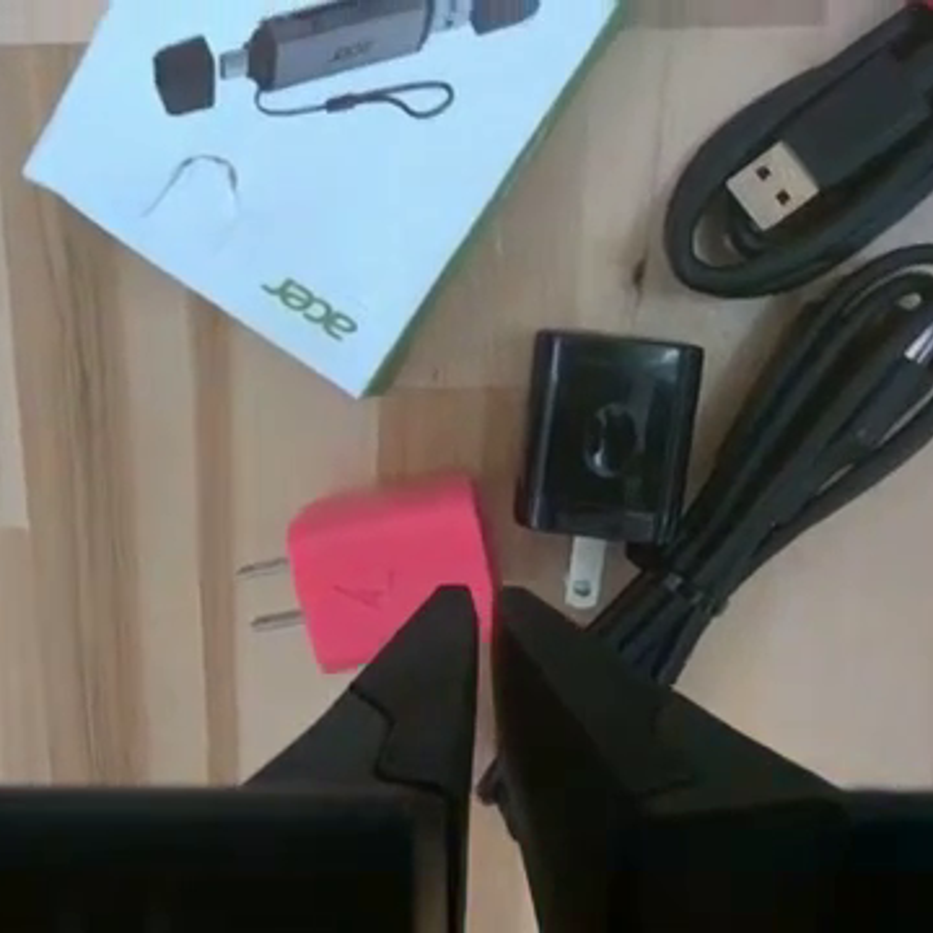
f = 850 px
Prompt: If a person described the pink charger as being to the left of the black adapter here, did they make an error?
Response: No.

Prompt: For someone standing in front of the camera and facing it, is the black adapter to their left or right?
Response: Left.

Prompt: Someone facing the camera is told to glance toward the white card box at (325, 156). With 12 o'clock straight ahead, should they glance nearer 9 o'clock or 3 o'clock?
Response: 3 o'clock.

